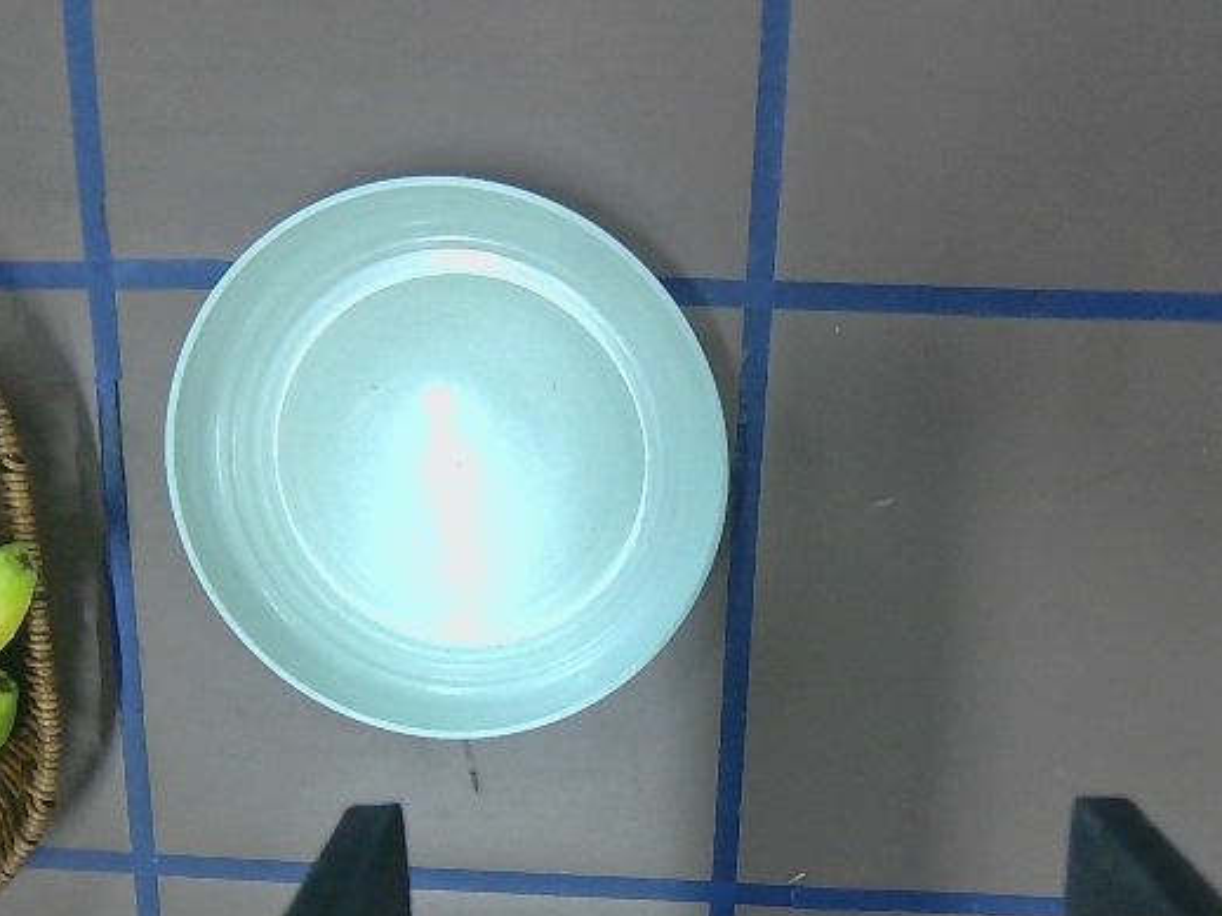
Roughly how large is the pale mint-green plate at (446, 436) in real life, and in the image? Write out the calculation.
Physical size ≈ 19.6 cm
Edge pixels: (168, 458), (726, 458)
Size in pixels = 726 - 168 = 558 px
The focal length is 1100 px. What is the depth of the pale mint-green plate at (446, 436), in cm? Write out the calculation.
Depth = focal length × physical size / size in pixels = 1100 × 19.6 / 558 = 38.6 cm
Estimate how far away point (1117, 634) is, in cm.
41.6
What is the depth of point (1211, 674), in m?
0.419
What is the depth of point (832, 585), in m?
0.415
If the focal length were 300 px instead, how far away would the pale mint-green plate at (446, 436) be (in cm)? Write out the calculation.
Depth = focal length × physical size / size in pixels = 300 × 19.6 / 558 = 10.5 cm
